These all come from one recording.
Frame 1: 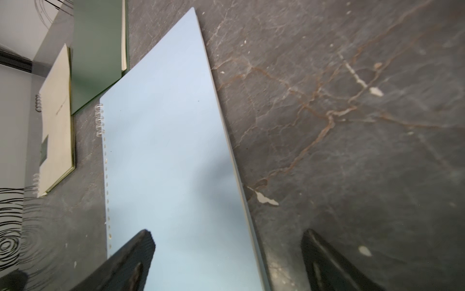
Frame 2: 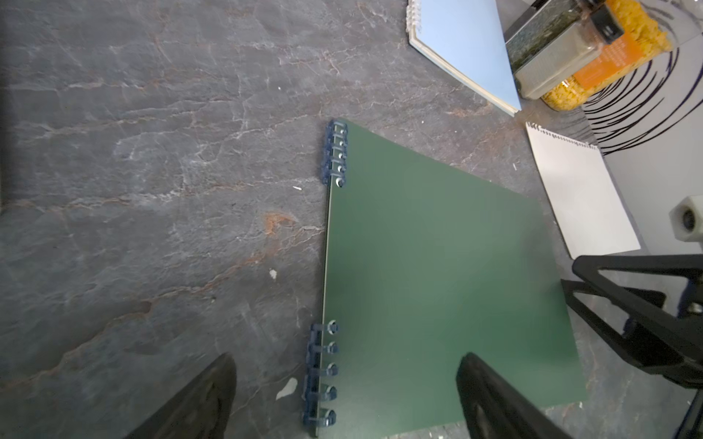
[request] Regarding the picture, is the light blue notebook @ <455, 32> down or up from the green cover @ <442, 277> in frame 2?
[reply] Up
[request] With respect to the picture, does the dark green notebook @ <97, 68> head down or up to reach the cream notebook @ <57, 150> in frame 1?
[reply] Down
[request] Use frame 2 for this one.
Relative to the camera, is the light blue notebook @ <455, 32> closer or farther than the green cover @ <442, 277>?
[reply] Farther
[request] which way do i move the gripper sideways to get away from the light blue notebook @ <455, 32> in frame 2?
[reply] Left
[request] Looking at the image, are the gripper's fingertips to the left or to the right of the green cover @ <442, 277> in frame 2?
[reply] Left
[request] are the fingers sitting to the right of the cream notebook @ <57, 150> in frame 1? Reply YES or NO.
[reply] YES
